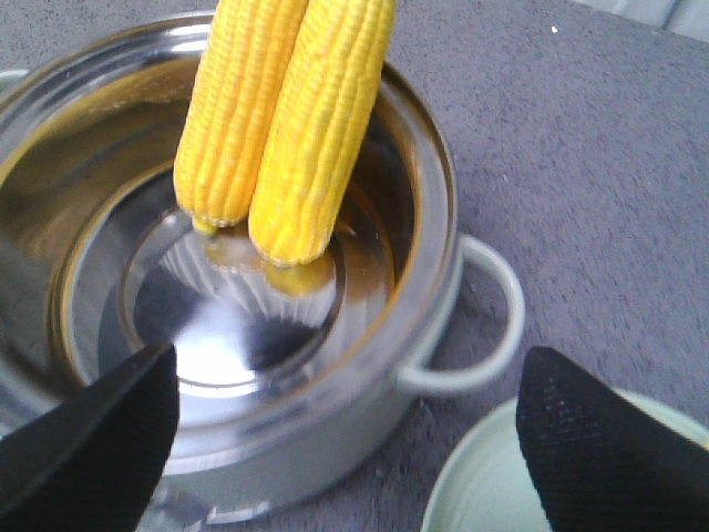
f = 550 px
Between point x=510, y=204 and point x=289, y=119, the one lying at greater depth is point x=510, y=204.
A string stretched from point x=369, y=42 to point x=510, y=204 would measure 20.9 centimeters.
Depth-wise, of point x=206, y=364 and point x=541, y=233, the nearer is point x=206, y=364.
For point x=369, y=42 versus point x=624, y=181, the deeper object is point x=624, y=181.
The estimated depth of point x=609, y=321 from the camera is 36.5 centimeters.
The distance separating point x=289, y=119 and point x=206, y=364 is roughly 15.3 centimeters.
